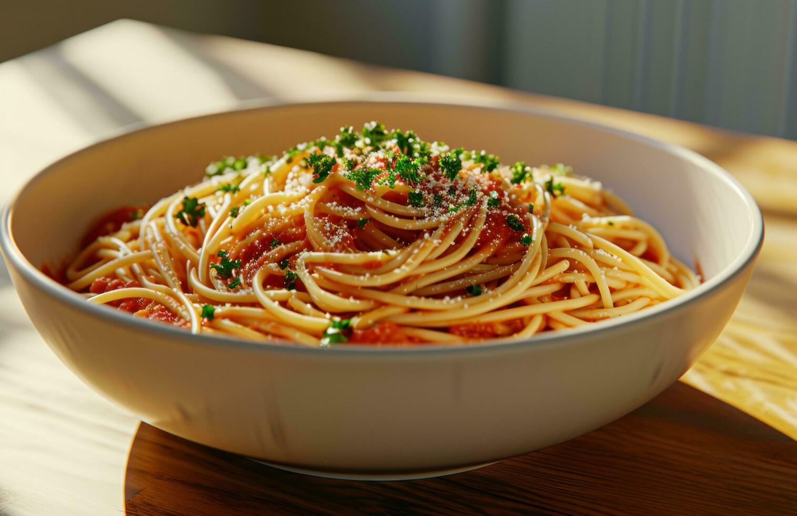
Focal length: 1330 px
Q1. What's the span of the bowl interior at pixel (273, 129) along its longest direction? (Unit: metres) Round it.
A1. About 0.24 metres.

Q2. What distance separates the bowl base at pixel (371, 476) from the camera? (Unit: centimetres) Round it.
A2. Somewhere near 33 centimetres.

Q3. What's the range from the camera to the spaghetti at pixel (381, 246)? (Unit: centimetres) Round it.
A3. Roughly 38 centimetres from the viewpoint.

